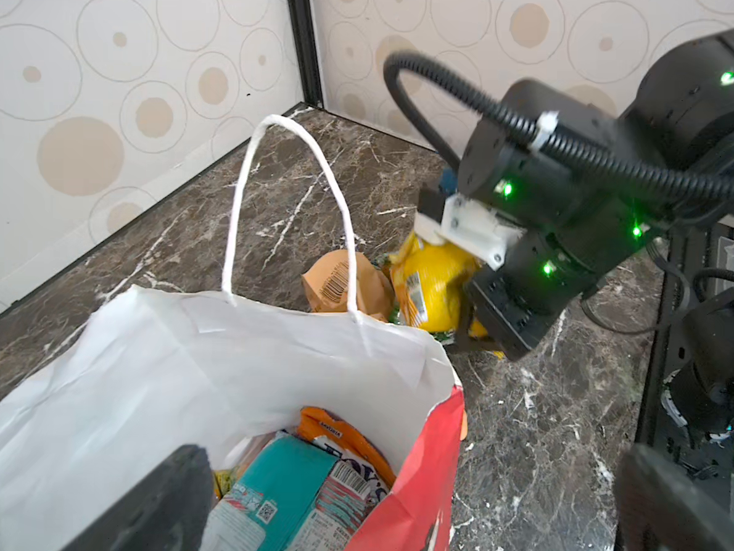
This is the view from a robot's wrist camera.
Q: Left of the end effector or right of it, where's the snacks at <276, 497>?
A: Left.
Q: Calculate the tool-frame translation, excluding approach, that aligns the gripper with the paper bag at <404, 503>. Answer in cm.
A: Left: 0.3 cm, down: 7.9 cm.
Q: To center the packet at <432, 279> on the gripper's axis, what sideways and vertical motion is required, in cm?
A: Right: 1.9 cm, down: 10.2 cm.
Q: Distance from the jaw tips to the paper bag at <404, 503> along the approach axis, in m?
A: 0.043 m.
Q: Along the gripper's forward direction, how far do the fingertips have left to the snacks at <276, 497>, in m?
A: 0.147 m.
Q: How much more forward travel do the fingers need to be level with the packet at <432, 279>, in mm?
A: 235 mm.
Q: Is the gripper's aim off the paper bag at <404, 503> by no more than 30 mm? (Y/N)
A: N.
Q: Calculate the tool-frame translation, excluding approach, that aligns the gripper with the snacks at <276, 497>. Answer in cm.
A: Left: 10.8 cm, down: 23.6 cm.
